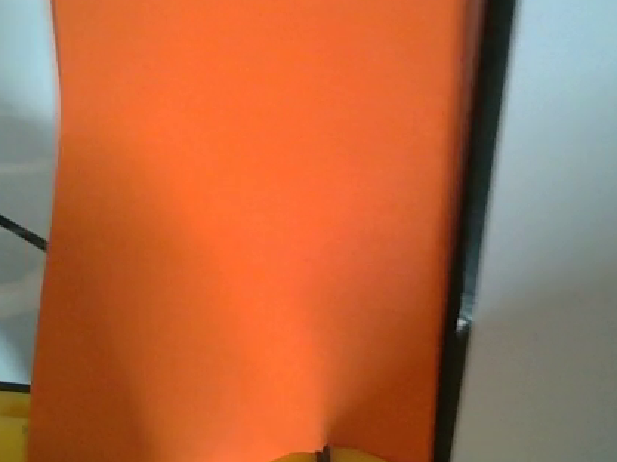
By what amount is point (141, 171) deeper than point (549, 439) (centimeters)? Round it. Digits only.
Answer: 5
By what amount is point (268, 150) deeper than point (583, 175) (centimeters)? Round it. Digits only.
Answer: 3
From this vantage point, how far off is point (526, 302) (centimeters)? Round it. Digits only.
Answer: 6
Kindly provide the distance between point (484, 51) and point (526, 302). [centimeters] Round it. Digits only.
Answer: 3
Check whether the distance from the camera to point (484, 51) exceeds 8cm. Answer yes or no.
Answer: No.
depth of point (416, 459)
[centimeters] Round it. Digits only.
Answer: 8
